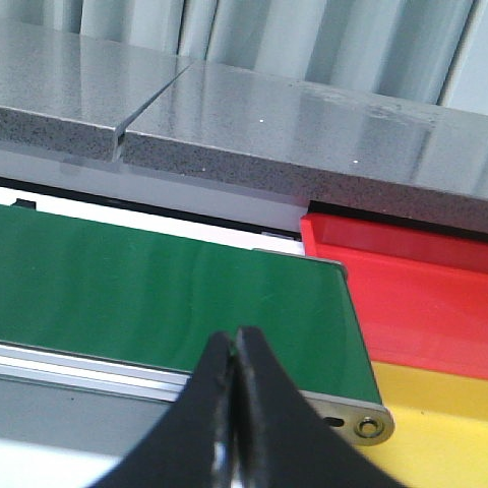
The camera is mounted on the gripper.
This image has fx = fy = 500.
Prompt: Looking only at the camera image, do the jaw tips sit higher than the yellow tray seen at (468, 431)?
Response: Yes.

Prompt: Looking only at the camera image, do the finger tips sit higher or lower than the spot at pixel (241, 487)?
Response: The finger tips are higher in the camera image.

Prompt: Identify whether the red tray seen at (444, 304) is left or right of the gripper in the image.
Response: Right, judging by the image.

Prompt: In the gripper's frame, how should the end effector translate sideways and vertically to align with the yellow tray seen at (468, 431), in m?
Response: Go 0.161 m to the right and 0.178 m down.

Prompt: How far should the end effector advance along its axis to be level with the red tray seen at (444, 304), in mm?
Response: That'd be 337 mm.

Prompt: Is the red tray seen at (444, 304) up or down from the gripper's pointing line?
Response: For pointing at the red tray seen at (444, 304), the required vertical shift in the gripper frame is down.

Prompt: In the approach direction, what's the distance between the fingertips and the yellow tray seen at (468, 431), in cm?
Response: Roughly 17.4 cm.

